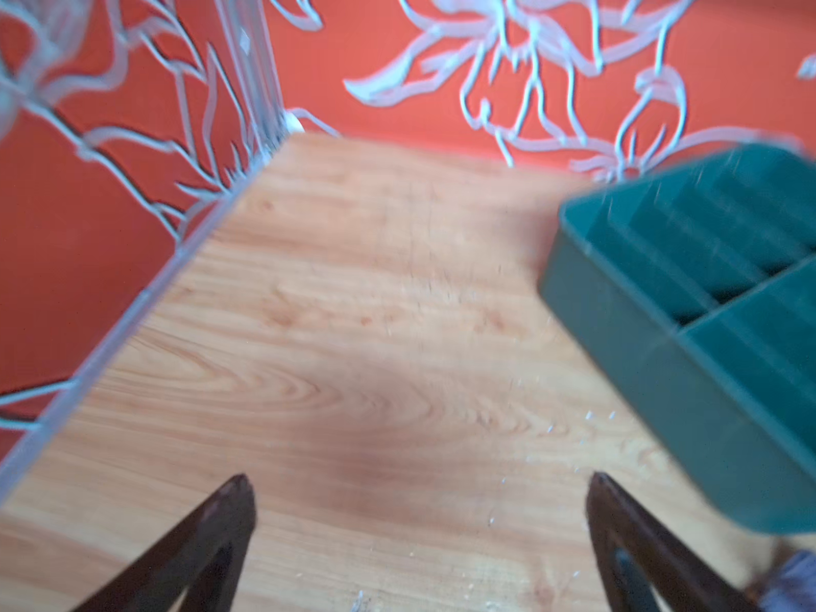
Input: Relative to the gripper, how far over to the left or right is the dark green divided tray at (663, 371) (centimetres)? No need to be exact.
Output: right 16 cm
Input: What's the approach-axis offset to the dark green divided tray from the fingertips (centimetres)? No need to be exact.
Output: 11 cm
